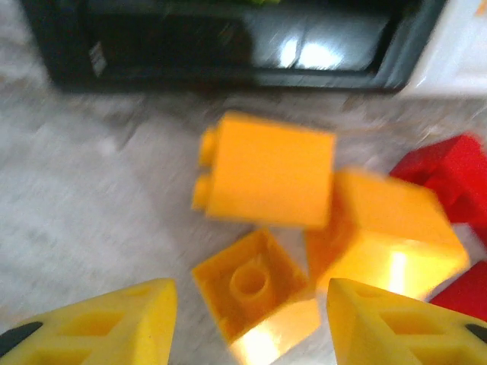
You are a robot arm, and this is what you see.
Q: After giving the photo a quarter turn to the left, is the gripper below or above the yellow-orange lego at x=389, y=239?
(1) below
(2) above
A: 1
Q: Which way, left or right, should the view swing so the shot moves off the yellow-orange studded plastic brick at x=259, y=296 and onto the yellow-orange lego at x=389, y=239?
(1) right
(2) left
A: 1
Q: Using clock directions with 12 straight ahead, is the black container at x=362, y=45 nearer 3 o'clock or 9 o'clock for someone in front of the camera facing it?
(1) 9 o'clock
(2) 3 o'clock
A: 1
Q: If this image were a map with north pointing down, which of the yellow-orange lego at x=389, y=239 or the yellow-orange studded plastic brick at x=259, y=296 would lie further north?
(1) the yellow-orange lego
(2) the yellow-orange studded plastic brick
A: 2
